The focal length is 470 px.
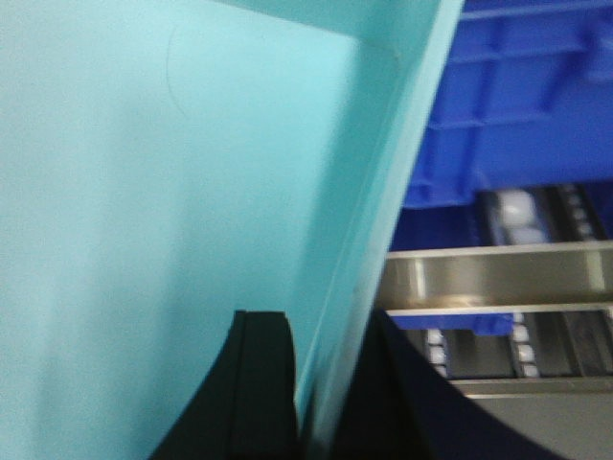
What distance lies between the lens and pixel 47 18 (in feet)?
0.607

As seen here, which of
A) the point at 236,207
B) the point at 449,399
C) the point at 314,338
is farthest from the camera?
the point at 236,207

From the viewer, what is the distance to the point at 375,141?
0.540 ft

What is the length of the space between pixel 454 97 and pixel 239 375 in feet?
0.836

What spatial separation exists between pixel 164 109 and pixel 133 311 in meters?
0.078

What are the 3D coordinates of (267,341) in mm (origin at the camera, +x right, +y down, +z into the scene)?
(-8, 26, 99)

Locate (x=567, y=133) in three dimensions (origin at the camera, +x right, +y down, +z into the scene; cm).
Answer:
(17.7, -5.6, 32.1)

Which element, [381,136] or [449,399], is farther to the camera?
[381,136]

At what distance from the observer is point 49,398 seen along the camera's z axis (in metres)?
0.184

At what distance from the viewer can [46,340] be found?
18.4 centimetres

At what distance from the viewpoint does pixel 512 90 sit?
29.1cm

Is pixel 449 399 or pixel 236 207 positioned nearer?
pixel 449 399

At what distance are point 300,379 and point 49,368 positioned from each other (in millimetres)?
109

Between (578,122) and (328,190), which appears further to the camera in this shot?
(578,122)

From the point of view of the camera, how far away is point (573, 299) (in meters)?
0.379

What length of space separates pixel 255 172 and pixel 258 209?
0.014 metres

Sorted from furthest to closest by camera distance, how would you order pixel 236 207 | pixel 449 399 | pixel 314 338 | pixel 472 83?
pixel 472 83
pixel 236 207
pixel 314 338
pixel 449 399

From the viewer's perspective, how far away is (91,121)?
182 millimetres

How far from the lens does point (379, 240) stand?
0.360ft

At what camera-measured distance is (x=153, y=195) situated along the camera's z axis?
181mm

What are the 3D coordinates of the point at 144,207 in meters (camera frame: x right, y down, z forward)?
(-0.061, -0.003, 0.181)

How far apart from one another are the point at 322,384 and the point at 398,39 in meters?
0.111

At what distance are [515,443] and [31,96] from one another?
196 millimetres
